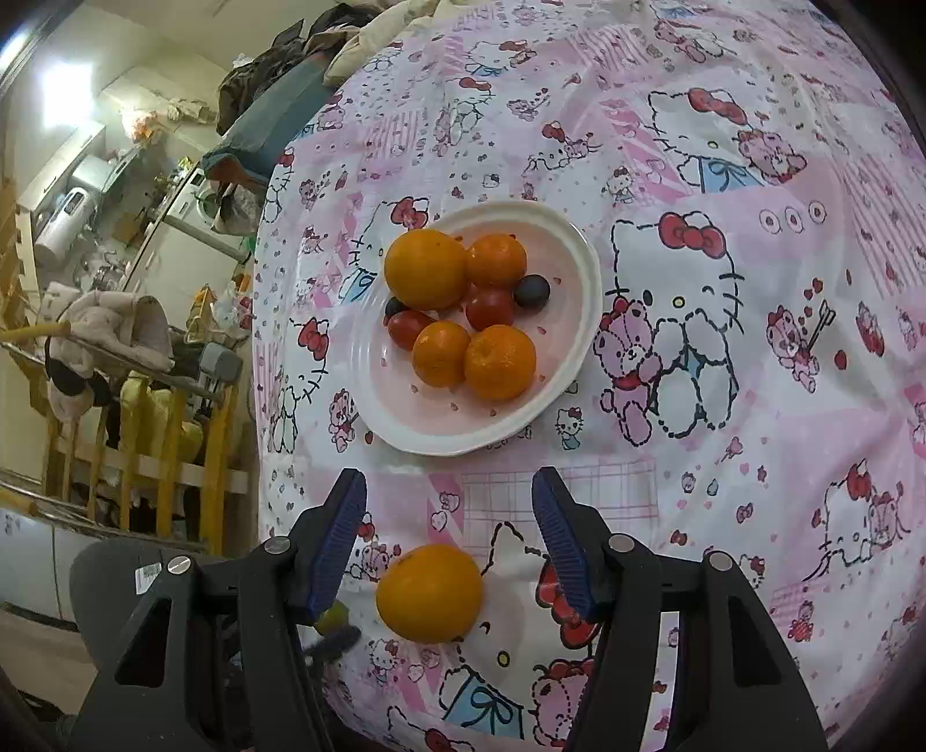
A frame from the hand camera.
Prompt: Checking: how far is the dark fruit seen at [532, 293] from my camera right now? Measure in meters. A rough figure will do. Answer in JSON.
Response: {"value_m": 0.22}

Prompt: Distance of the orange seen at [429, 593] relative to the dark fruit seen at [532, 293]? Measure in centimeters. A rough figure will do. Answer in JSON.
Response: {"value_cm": 19}

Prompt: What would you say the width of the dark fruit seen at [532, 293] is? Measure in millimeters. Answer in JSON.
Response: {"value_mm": 23}

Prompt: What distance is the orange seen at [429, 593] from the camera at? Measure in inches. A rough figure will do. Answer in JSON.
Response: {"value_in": 7}

